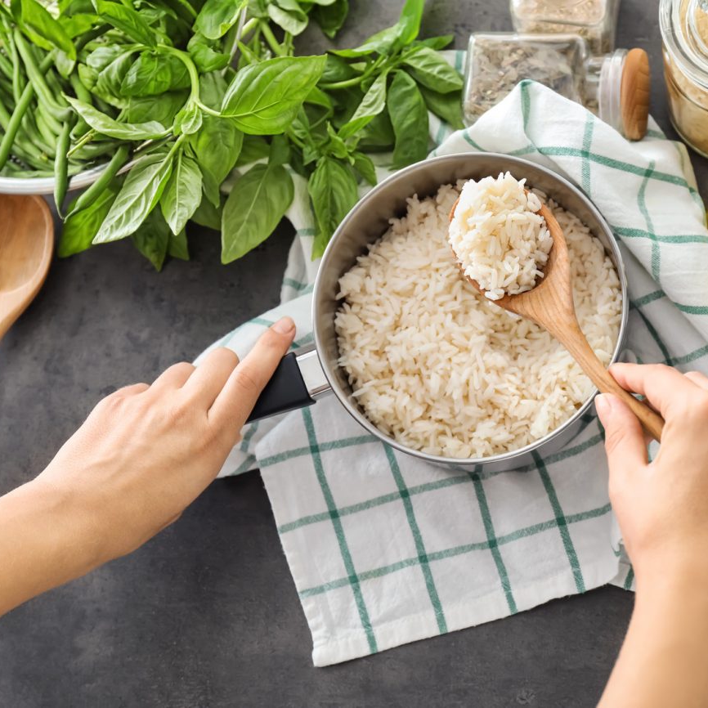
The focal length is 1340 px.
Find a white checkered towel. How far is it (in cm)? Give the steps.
Pixel: (517, 521)
Endpoints: (313, 657), (692, 172)
Apparent size = √((692 − 313)² + (657 − 172)²) = 616 px
True size ≈ 36.6 cm
Distance = focal length × true size / apparent size = 1340 × 36.6 / 616 = 79.6 cm
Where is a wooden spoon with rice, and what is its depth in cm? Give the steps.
Pixel: (564, 318)
Endpoints: (462, 193), (656, 439)
Apparent size = √((656 − 462)² + (439 − 193)²) = 313 px
True size ≈ 17.2 cm
Distance = focal length × true size / apparent size = 1340 × 17.2 / 313 = 73.6 cm
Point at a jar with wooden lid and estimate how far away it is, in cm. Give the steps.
Pixel: (559, 74)
Endpoints: (468, 60), (648, 91)
Apparent size = √((648 − 468)² + (91 − 60)²) = 183 px
True size ≈ 10.8 cm
Distance = focal length × true size / apparent size = 1340 × 10.8 / 183 = 79.1 cm
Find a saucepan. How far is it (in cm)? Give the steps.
Pixel: (358, 239)
Endpoints: (253, 418), (568, 182)
Apparent size = √((568 − 253)² + (418 − 182)²) = 394 px
True size ≈ 22.7 cm
Distance = focal length × true size / apparent size = 1340 × 22.7 / 394 = 77.2 cm
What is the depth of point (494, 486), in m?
0.807
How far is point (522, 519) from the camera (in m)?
0.800
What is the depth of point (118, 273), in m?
0.864
